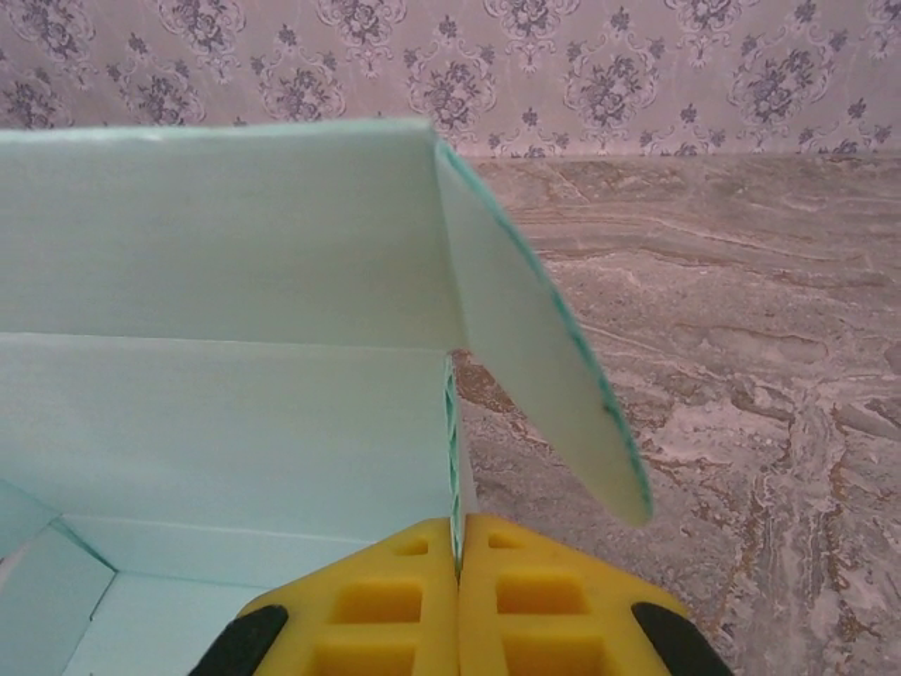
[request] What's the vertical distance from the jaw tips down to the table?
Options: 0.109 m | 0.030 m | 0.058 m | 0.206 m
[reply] 0.109 m
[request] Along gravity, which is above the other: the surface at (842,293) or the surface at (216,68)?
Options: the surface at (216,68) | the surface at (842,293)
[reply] the surface at (216,68)
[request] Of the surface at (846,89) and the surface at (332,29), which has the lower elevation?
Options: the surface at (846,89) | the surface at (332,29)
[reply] the surface at (846,89)
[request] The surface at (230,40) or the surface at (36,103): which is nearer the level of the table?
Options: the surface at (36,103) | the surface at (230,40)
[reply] the surface at (36,103)
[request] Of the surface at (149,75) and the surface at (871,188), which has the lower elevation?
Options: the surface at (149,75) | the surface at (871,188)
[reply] the surface at (871,188)
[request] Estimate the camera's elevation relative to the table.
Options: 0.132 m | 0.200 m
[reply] 0.200 m
